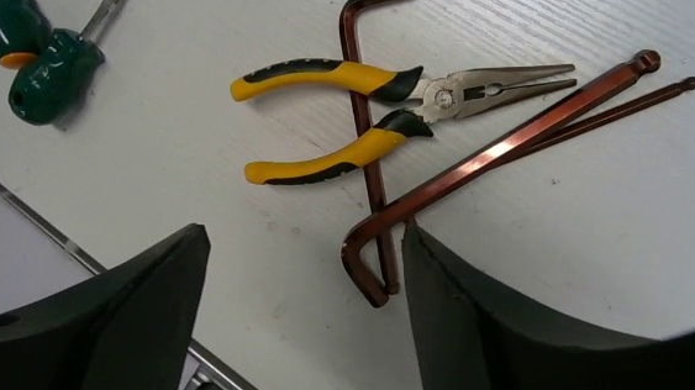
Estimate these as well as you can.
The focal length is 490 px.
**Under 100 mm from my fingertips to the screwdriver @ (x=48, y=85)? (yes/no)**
no

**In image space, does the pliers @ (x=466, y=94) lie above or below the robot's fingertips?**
above

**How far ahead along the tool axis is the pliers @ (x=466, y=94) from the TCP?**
approximately 9.4 cm

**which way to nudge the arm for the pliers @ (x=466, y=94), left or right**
right

